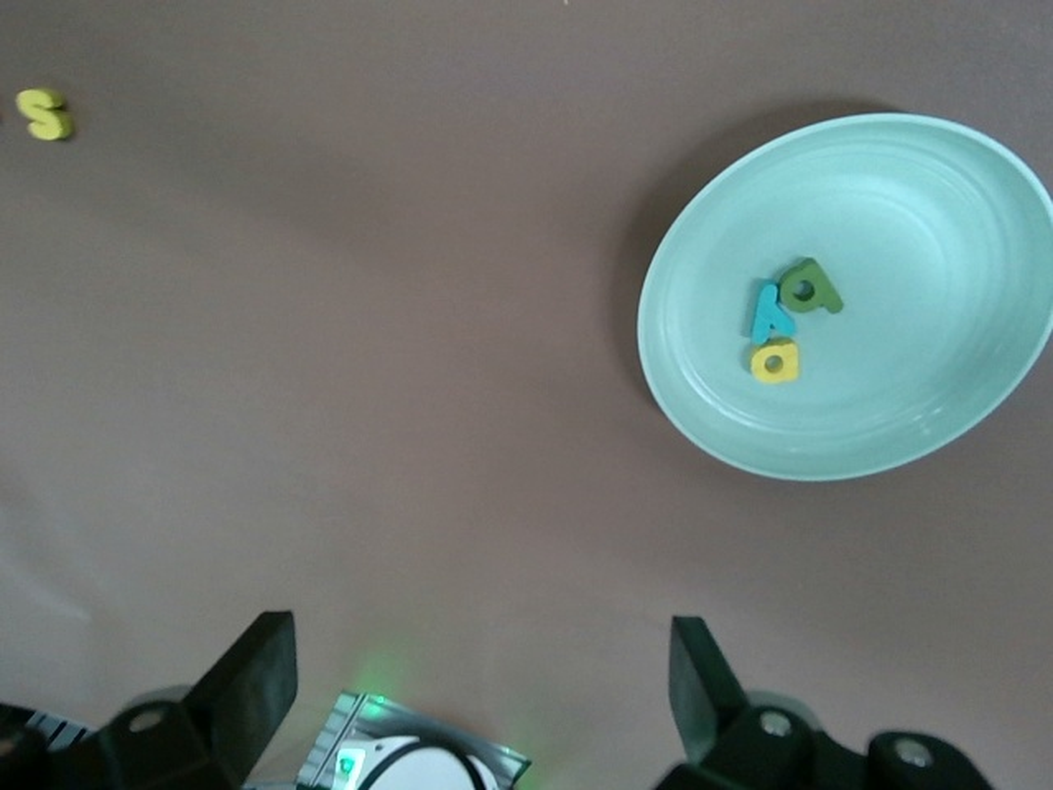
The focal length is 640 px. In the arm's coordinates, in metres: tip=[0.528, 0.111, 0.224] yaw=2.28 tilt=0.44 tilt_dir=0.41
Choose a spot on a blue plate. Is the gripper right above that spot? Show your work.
Blue plate: at (923, 218)
Where the gripper would land: (560, 298)
Error right in the picture ≈ 0.177 m
Error up in the picture ≈ 0.053 m
Picture right, in the arm's axes = (cos(yaw), sin(yaw)) = (cos(2.28), sin(2.28)) = (-0.651, 0.759)
Picture up, in the arm's axes = (-sin(yaw), cos(yaw)) = (-0.759, -0.651)
Move = error right × picture right + error up × picture up = 0.177 × (-0.651, 0.759) + 0.053 × (-0.759, -0.651) = (-0.155, 0.100) m
Goal = tip + move = (0.528, 0.111) + (-0.155, 0.100) = (0.373, 0.211) m
Length of the move = √((-0.155)² + 0.100²) = 0.184 m
Lined up (within 0.02 m)? 0.184 ≥ 0.02, so no
